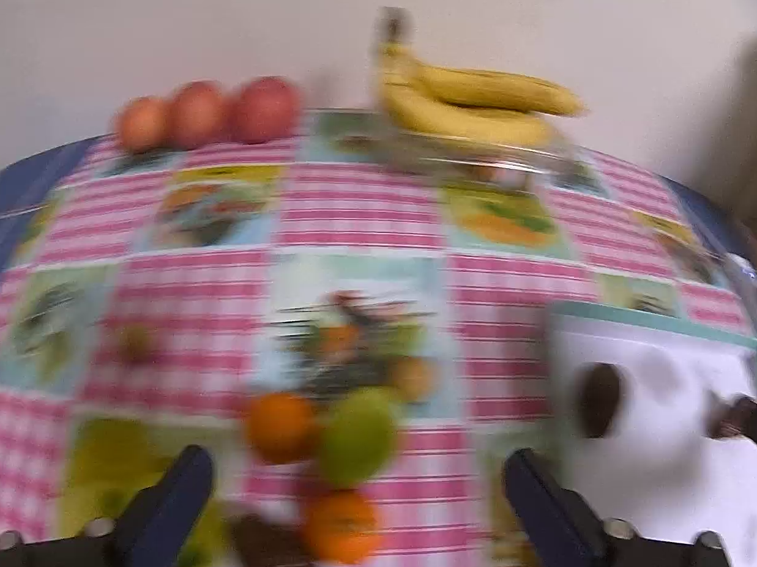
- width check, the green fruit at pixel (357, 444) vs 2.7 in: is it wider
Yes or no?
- no
